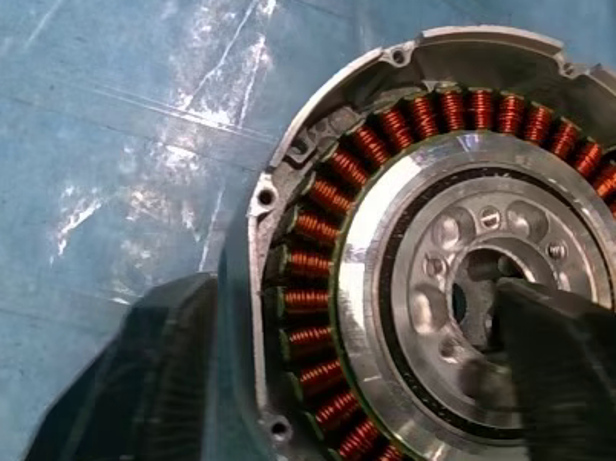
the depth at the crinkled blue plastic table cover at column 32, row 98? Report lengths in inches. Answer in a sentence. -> The crinkled blue plastic table cover at column 32, row 98 is at a depth of 4.6 in.
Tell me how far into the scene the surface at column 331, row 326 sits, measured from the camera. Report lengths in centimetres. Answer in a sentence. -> Looking through the camera, the surface at column 331, row 326 is about 9.9 cm away.
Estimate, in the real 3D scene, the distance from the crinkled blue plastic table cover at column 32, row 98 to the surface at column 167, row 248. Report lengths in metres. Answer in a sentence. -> As the crow flies, the crinkled blue plastic table cover at column 32, row 98 to the surface at column 167, row 248 is 0.039 m.
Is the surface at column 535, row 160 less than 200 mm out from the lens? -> yep
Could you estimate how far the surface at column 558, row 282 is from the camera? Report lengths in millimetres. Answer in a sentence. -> In camera coordinates, the surface at column 558, row 282 has a depth of 110 mm.
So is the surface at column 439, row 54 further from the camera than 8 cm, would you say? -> yep
